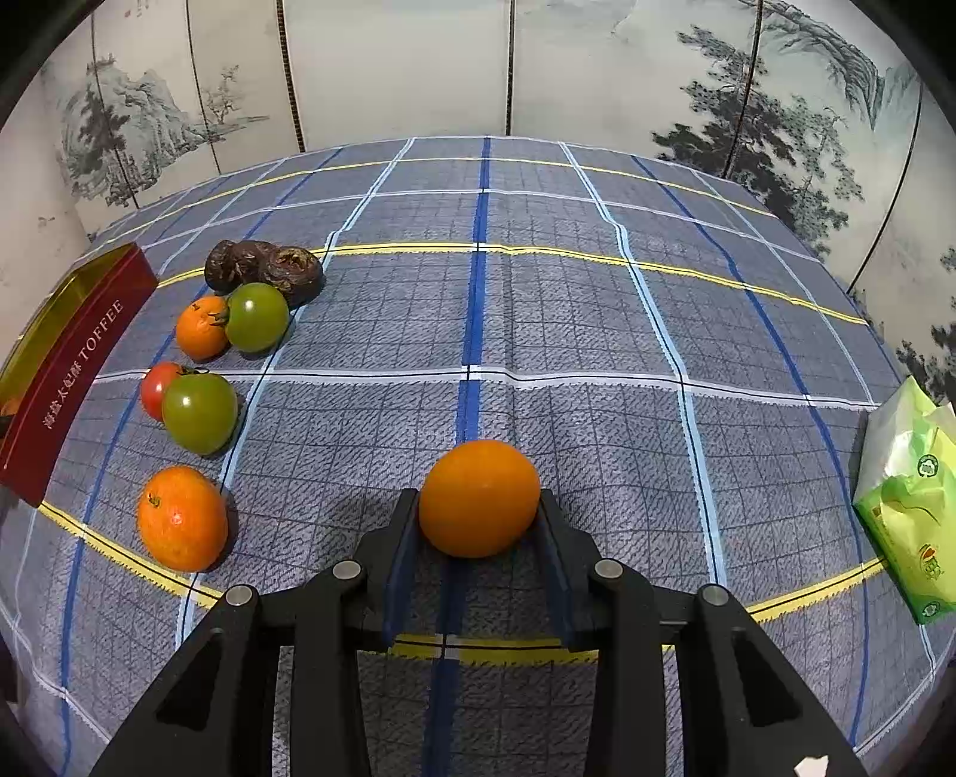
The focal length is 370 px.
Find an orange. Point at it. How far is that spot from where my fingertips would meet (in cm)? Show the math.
Where the fingertips would meet: pixel (477, 506), depth ≈ 12.9 cm
Orange: pixel (479, 495), depth ≈ 9.9 cm
Forward = object depth - fingertip depth = 9.9 - 12.9 = -3.0 cm
Right of the fingertips ≈ 0.0 cm
Down from the fingertips ≈ -1.2 cm
Total distance = √(forward² + right² + down²) = √((-3.0)² + 0.0² + (-1.2)²) = 3.2 cm
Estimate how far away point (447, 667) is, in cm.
9.4
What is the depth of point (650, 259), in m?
0.225
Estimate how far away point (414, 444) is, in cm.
14.2
